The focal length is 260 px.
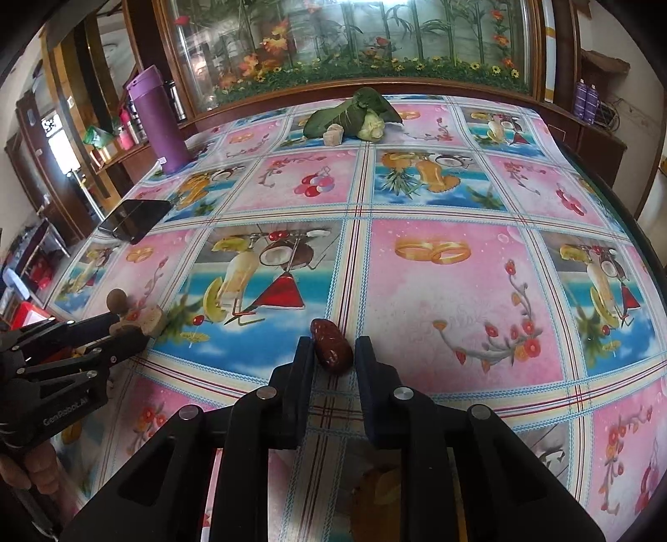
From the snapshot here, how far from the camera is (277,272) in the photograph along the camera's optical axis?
172 mm

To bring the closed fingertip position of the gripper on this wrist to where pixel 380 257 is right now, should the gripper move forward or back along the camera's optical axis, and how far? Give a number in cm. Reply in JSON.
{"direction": "forward", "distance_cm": 3.7}

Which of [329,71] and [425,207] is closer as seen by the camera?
[425,207]

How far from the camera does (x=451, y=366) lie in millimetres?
114

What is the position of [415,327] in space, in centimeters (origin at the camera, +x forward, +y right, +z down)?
(13.1, 4.5, 2.6)

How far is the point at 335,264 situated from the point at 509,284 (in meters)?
0.117

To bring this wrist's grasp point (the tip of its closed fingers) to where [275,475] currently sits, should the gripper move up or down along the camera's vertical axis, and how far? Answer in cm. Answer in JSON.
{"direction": "down", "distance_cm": 5.5}

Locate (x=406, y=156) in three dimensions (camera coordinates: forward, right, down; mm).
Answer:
(259, 85, -138)

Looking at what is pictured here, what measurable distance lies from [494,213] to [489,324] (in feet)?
0.360

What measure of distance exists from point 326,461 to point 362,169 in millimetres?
253

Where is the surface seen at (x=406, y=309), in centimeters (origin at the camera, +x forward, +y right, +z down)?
(13.9, 4.2, 1.7)

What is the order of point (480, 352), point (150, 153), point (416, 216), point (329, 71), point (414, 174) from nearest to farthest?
point (480, 352) < point (416, 216) < point (414, 174) < point (329, 71) < point (150, 153)

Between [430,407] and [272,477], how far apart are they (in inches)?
3.24

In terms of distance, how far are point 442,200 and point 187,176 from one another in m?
0.369

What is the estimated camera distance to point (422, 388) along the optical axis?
0.110 meters

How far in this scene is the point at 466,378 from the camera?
0.108 metres

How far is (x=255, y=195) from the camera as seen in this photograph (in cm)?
24.9

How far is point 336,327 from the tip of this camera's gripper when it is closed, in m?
0.012

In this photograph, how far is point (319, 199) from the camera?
22.1 centimetres

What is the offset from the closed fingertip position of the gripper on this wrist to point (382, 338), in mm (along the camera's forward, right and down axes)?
(1, 26, -5)

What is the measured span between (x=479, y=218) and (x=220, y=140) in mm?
476

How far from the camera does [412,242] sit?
0.561 feet

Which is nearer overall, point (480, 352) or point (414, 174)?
point (480, 352)

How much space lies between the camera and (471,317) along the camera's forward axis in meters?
0.128

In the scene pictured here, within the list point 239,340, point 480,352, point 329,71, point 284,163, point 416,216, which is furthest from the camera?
point 329,71

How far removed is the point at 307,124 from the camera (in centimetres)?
31.5

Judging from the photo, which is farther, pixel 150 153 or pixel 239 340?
pixel 150 153
